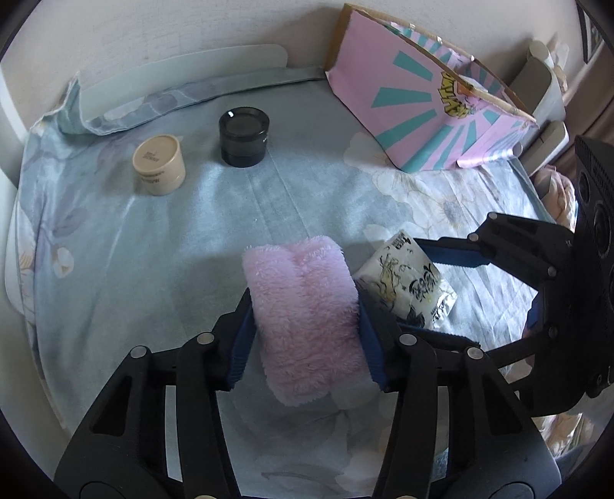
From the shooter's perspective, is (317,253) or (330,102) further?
(330,102)

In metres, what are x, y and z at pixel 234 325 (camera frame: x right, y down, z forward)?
(-0.027, 0.030, 0.085)

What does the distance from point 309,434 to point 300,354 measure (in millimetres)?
52

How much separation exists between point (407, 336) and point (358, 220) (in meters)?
0.095

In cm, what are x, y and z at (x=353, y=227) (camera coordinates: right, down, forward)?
(3.2, -1.3, 15.2)

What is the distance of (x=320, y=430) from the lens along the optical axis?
0.324 ft

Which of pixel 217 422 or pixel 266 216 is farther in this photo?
pixel 266 216

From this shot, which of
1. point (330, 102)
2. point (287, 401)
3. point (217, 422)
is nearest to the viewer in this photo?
point (217, 422)

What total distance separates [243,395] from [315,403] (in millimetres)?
38

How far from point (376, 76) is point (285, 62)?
0.338 ft

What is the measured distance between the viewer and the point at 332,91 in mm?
216

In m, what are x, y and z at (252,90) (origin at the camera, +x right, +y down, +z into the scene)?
(-0.053, -0.156, 0.193)

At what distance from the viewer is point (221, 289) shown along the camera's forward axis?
12.1 cm

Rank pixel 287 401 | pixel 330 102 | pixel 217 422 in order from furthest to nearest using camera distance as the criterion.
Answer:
1. pixel 330 102
2. pixel 287 401
3. pixel 217 422

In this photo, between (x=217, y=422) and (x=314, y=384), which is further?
(x=314, y=384)

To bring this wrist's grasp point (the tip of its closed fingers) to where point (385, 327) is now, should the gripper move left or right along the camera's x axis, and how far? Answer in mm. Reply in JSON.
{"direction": "right", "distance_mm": 31}

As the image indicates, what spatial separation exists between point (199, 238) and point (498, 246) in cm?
19.7

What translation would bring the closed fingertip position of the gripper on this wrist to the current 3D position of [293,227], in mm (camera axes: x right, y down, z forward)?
(-7, -47, 14)

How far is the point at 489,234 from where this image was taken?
0.135 meters

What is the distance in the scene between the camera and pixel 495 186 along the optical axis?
0.225 m

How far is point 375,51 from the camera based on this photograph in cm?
13.9

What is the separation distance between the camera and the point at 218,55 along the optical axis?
156mm

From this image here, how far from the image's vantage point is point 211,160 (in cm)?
15.3

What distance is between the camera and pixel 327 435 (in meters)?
0.098

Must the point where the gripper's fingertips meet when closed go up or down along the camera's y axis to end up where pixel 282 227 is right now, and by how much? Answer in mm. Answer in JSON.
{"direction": "up", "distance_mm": 47}

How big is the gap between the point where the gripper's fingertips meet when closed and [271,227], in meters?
0.052

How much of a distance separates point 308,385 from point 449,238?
0.455 feet
